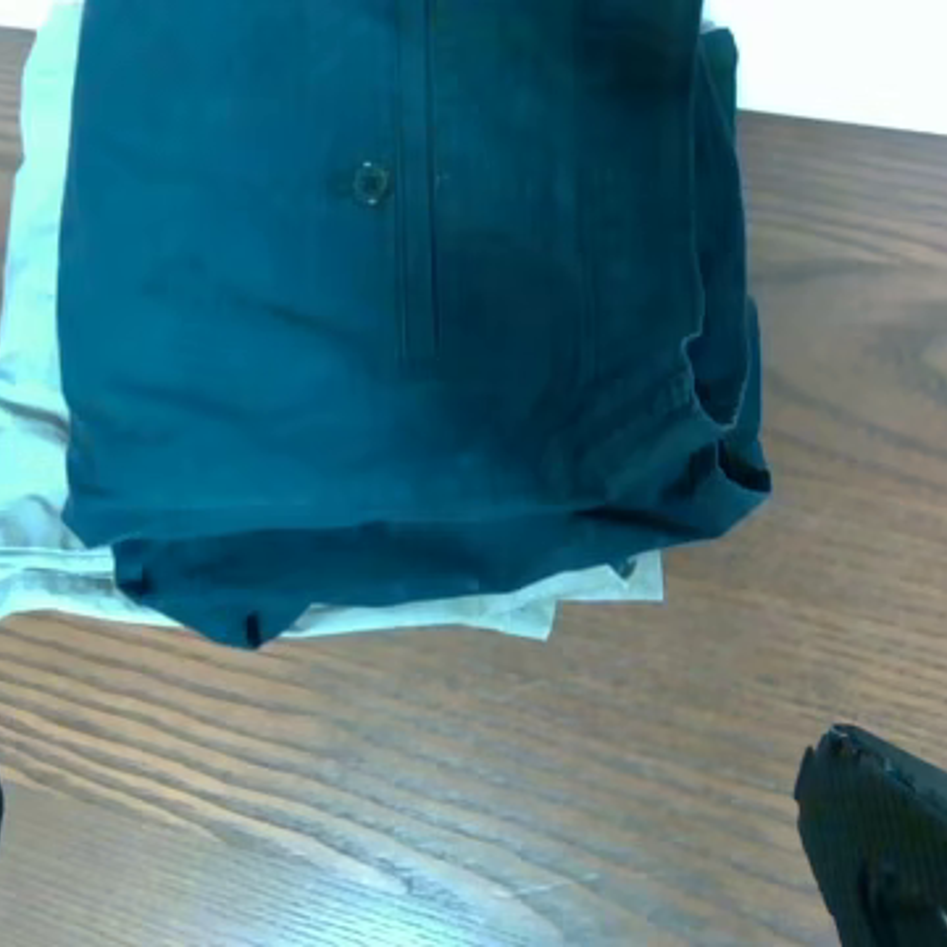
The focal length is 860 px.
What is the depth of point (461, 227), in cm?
29.6
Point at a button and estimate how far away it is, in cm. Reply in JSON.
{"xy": [374, 182], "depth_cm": 29.8}
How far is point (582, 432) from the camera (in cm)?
28.0
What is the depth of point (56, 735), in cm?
35.6
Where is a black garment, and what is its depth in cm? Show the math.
Position in the image: (409, 316)
Edge pixels: (61, 322), (753, 322)
Apparent size = 753 - 61 = 692 px
Physical size ~ 23.9 cm
Depth = focal length * physical size / apparent size = 860 * 23.9 / 692 = 29.7 cm
